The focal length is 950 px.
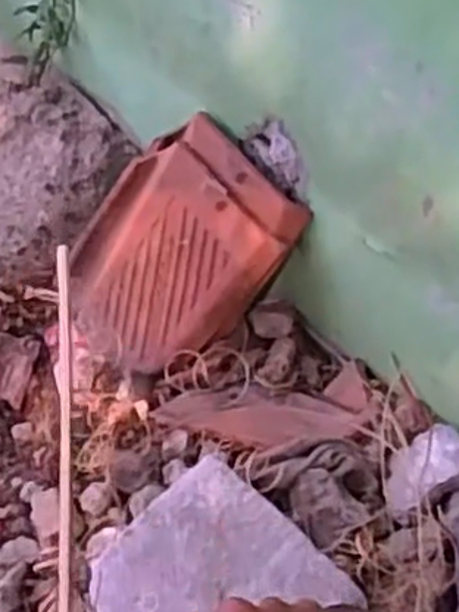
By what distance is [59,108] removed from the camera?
1.312 m

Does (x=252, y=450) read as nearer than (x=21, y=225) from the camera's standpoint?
Yes

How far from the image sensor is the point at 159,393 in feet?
3.805

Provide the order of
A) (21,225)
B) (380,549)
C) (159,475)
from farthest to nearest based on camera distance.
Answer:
1. (21,225)
2. (159,475)
3. (380,549)

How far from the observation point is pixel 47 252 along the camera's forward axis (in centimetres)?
125.8

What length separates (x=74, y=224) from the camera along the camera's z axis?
1277 millimetres

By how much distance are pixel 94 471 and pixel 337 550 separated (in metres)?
0.290

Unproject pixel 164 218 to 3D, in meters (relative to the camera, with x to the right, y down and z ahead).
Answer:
(-0.077, -0.103, 1.106)

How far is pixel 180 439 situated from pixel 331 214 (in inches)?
12.29

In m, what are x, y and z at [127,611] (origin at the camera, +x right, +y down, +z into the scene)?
(-0.101, 0.300, 0.924)

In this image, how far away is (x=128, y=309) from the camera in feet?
3.824

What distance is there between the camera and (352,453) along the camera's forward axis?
3.424ft

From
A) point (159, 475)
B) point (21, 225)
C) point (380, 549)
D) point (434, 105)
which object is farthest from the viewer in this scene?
point (21, 225)

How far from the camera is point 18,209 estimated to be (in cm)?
127.1

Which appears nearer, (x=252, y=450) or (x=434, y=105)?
(x=434, y=105)

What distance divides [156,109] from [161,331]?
0.287 metres

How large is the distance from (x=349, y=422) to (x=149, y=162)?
38.6cm

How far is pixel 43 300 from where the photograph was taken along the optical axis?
1.227m

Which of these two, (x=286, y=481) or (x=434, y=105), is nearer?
(x=434, y=105)

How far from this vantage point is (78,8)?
1220 millimetres

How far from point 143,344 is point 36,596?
0.325 metres

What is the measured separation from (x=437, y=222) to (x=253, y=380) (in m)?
0.356

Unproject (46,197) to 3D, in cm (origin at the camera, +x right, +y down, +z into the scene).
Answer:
(-25.0, -14.7, 127.7)
